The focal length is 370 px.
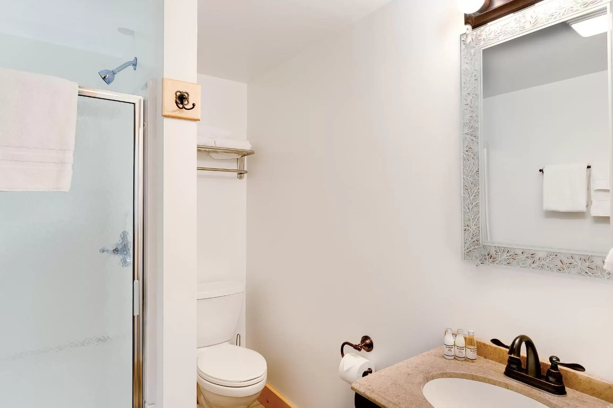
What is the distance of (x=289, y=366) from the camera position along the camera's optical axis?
7.96ft

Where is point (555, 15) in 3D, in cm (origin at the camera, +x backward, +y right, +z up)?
(-118, 80, 61)

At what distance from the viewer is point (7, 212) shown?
1.54m

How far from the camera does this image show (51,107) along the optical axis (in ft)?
4.10

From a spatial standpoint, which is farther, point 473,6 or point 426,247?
point 426,247

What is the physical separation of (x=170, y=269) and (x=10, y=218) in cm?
77

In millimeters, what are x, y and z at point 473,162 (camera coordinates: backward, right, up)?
(-1399, 634, 156)

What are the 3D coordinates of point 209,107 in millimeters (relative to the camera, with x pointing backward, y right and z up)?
(-2766, -731, 723)

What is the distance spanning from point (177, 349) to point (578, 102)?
1594 mm

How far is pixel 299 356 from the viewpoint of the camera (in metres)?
2.33

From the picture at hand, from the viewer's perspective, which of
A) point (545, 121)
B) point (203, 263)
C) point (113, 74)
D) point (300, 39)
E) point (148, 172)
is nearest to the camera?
point (545, 121)

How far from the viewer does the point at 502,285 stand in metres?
1.33

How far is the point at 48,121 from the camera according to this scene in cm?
124

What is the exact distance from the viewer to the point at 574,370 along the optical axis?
1.11 metres

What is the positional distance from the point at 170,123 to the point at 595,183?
4.65 ft

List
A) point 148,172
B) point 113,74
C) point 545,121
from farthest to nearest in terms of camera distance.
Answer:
point 113,74
point 148,172
point 545,121

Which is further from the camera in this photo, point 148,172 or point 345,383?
point 345,383

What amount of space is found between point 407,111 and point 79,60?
1.77 meters

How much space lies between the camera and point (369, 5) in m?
1.79

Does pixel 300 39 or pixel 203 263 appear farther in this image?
pixel 203 263

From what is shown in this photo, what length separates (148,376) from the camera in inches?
56.3

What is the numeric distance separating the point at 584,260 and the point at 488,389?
50 centimetres

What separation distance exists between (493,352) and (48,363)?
1776 millimetres
